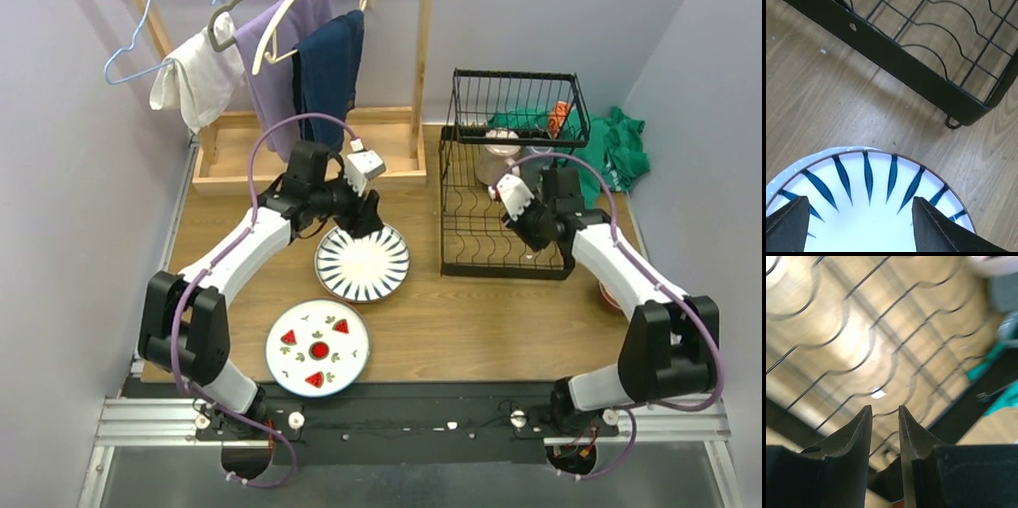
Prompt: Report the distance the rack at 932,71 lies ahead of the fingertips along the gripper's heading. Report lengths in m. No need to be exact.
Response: 0.16

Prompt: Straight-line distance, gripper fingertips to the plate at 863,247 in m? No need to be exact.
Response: 0.13

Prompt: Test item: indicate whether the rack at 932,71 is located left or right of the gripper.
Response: right

